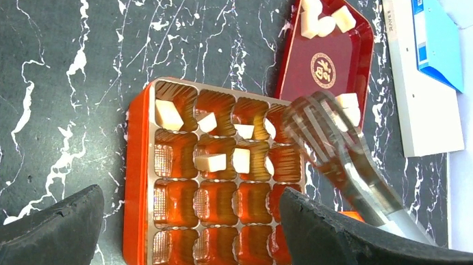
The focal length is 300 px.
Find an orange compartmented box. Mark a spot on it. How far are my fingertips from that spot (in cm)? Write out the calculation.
Where the fingertips would meet: pixel (190, 193), depth ≈ 14.9 cm
Orange compartmented box: pixel (221, 220), depth ≈ 29.9 cm
Ahead = object depth − fingertip depth = 29.9 − 14.9 = 15.0 cm
Right of the fingertips ≈ 2.9 cm
Down from the fingertips ≈ 4.5 cm
Straight-line distance = √(ahead² + right² + down²) = √(15.0² + 2.9² + 4.5²) = 15.9 cm
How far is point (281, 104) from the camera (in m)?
0.322
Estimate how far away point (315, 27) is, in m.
0.428
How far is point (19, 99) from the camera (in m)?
0.260
